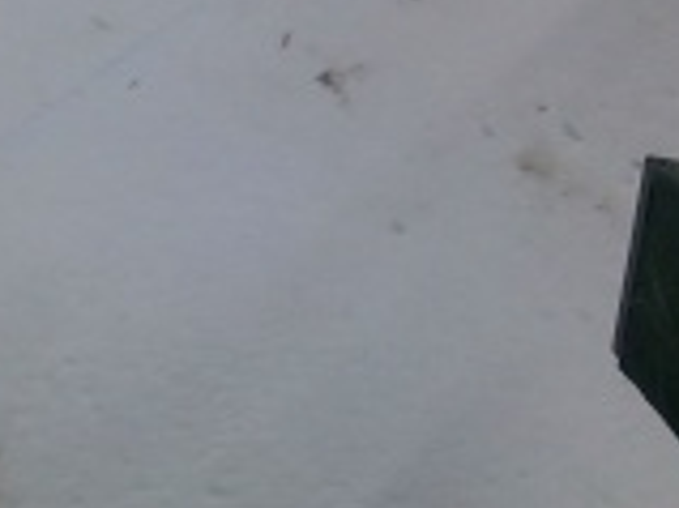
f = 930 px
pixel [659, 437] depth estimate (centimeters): 18
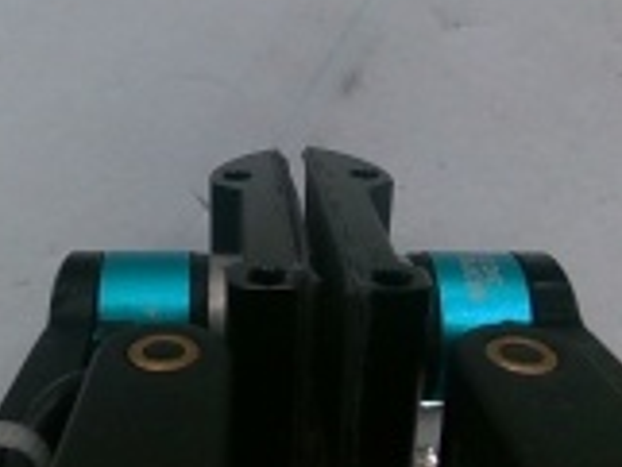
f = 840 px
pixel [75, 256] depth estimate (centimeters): 9
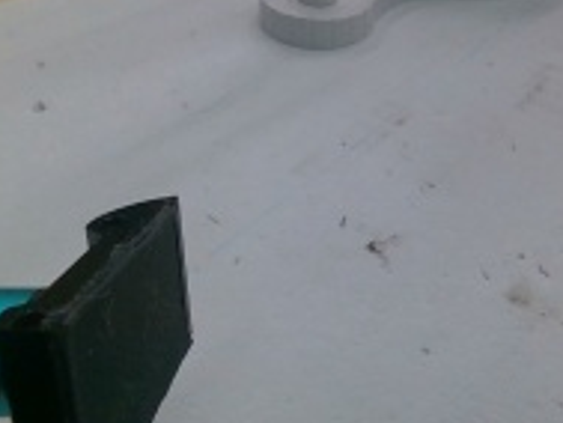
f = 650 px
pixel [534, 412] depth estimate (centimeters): 17
